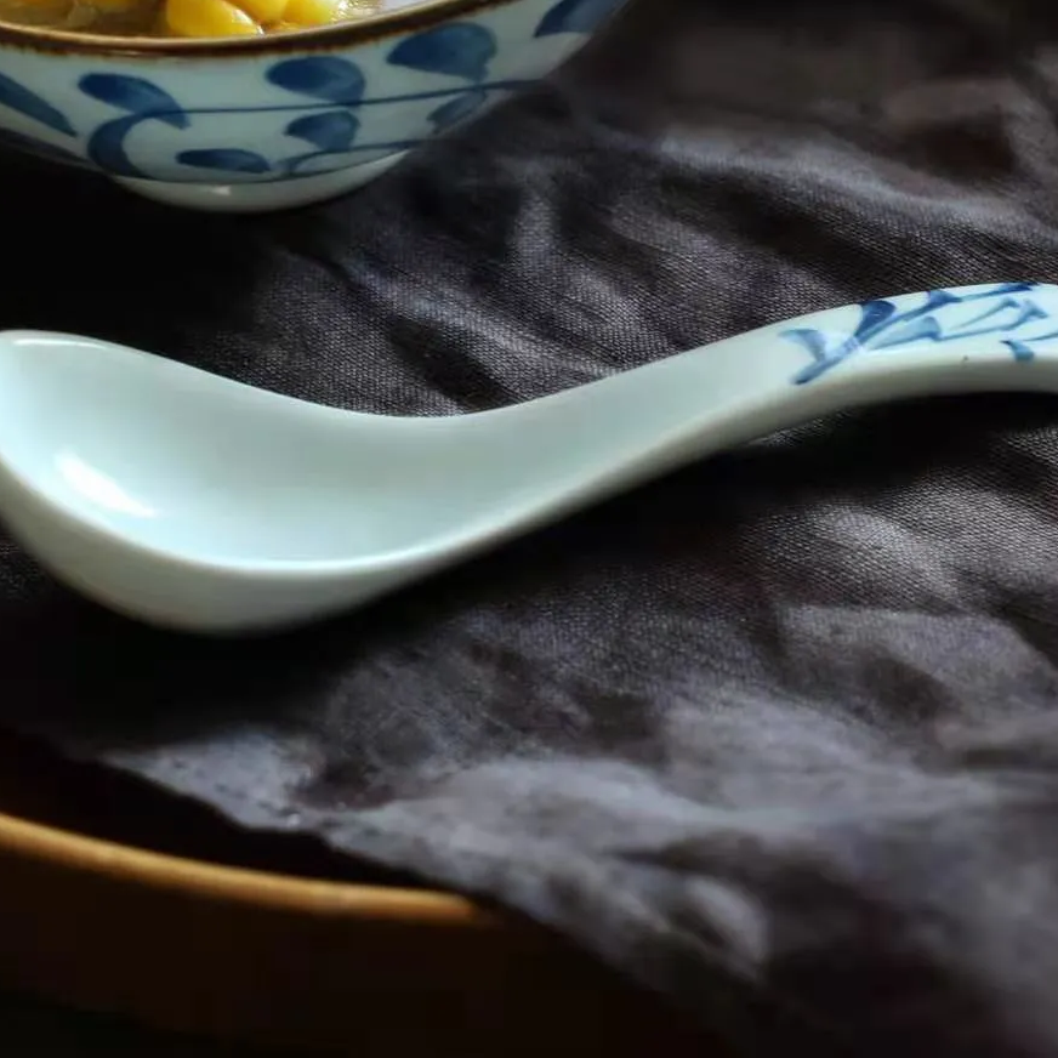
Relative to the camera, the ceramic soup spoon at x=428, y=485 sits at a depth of 30.3 centimeters.
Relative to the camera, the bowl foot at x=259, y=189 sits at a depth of 33.7 centimeters.
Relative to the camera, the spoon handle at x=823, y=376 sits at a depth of 31.3 centimeters.
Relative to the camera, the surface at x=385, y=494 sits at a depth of 30.3 centimeters.
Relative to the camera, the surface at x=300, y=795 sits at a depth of 27.2 centimeters.
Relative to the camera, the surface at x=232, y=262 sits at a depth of 33.9 centimeters.
